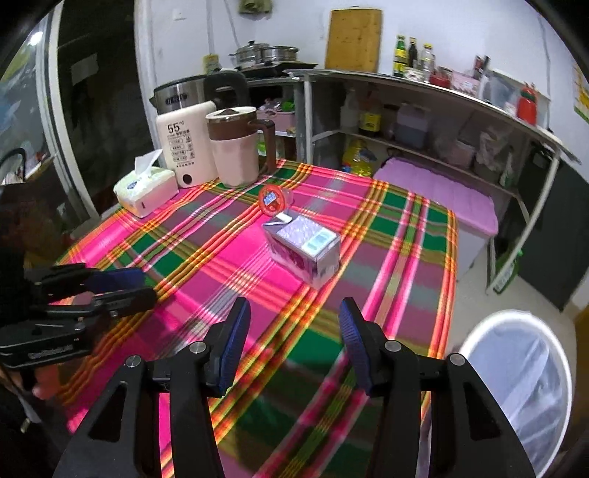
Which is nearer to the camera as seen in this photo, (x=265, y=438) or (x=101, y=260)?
(x=265, y=438)

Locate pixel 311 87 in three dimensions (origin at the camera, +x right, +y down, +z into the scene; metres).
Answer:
(0.078, -0.662, 0.767)

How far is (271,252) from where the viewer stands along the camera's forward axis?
247mm

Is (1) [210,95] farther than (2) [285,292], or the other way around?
(1) [210,95]

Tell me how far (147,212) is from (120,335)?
0.24 meters

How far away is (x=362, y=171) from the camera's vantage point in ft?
3.77

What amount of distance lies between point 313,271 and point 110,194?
2.45m

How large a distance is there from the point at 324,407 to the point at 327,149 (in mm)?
1174

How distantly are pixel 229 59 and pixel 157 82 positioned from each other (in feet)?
1.67

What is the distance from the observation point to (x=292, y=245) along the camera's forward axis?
0.653 feet

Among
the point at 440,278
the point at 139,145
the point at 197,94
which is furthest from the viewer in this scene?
the point at 139,145

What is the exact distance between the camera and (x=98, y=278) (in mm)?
136

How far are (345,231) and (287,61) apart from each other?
1.03 meters

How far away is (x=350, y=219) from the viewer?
11.86 inches

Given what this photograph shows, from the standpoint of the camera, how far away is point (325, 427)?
12.7 cm

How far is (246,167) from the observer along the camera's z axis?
0.37m

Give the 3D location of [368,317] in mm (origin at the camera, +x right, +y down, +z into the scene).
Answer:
(70, 64, 195)

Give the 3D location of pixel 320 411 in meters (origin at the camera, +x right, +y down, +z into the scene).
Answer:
(0.021, 0.123, 0.137)

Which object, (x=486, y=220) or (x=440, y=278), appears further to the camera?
(x=486, y=220)

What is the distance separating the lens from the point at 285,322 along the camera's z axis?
0.20 meters

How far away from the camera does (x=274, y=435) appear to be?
124 millimetres

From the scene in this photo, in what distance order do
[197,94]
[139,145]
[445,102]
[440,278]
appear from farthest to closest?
[139,145] → [445,102] → [197,94] → [440,278]

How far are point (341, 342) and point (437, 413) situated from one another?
0.431 ft
